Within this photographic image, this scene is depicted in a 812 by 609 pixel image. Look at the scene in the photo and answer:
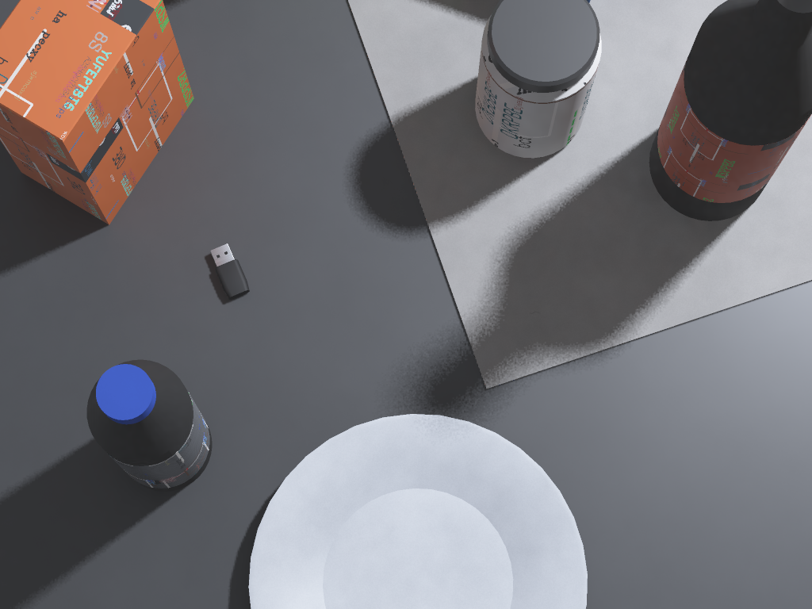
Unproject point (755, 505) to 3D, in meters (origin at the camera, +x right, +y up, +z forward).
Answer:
(0.214, -0.123, 1.131)

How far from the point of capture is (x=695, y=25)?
1.202m

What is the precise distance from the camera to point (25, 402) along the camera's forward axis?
1.145 meters

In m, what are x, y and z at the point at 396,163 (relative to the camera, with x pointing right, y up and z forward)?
(-0.006, 0.090, 1.182)

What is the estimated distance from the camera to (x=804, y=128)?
46.69 inches

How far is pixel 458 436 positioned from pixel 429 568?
0.267 ft

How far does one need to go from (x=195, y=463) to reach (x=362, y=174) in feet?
0.717

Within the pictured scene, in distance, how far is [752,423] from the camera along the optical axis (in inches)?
44.99

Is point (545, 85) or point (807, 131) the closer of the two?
point (545, 85)

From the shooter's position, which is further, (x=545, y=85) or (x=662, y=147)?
(x=662, y=147)

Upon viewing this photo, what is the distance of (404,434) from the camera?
1124 mm

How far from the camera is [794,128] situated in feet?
3.327

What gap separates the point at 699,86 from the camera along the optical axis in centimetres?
99.9

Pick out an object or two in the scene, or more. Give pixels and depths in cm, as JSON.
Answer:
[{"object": "jar", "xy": [536, 74], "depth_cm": 105.5}, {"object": "bottle", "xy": [149, 425], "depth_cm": 99.2}]

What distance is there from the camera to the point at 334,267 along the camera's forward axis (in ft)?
3.825

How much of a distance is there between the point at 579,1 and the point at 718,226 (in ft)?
0.624

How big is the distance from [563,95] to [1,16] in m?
0.385

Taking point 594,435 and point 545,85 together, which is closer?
point 545,85
